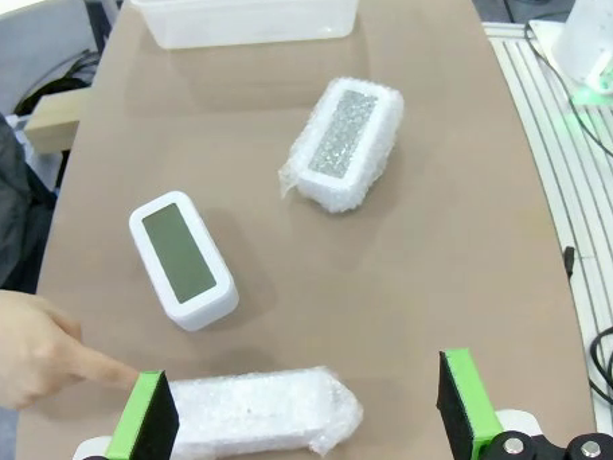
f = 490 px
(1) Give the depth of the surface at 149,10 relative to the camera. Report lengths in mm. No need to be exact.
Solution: About 586mm from the camera.
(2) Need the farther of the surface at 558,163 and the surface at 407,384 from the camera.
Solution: The surface at 558,163.
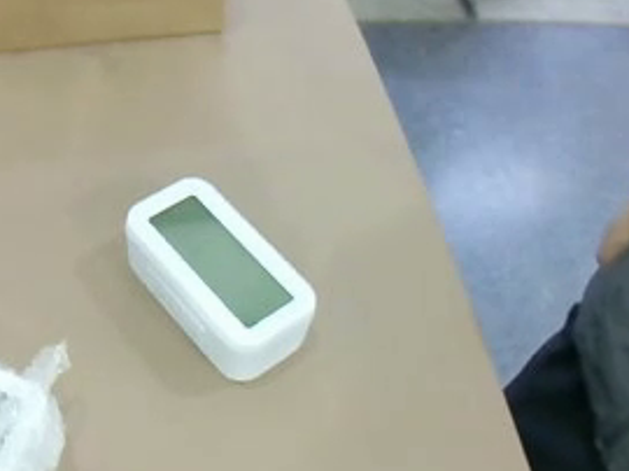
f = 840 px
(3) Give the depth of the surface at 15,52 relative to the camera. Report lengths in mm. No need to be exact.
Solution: About 715mm from the camera.
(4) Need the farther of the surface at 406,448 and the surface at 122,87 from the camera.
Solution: The surface at 122,87.
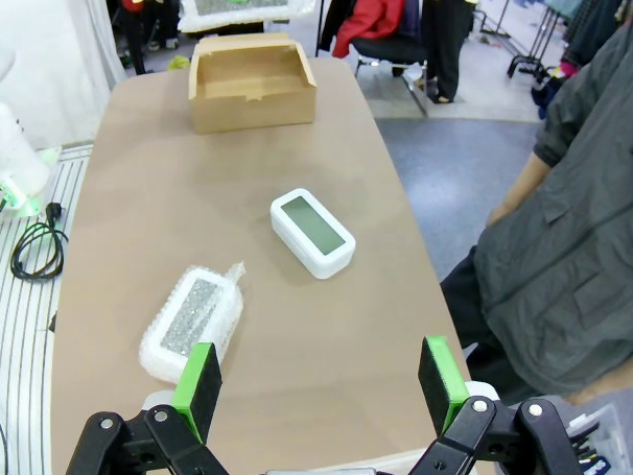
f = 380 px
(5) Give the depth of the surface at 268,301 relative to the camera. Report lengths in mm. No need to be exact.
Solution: About 531mm from the camera.
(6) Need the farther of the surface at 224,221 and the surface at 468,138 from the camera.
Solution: The surface at 468,138.
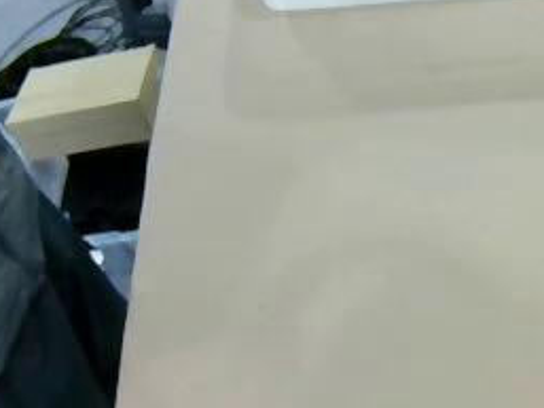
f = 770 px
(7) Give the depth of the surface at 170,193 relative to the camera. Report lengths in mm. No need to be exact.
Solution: About 653mm from the camera.
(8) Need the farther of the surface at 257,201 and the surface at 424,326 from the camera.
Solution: The surface at 257,201.
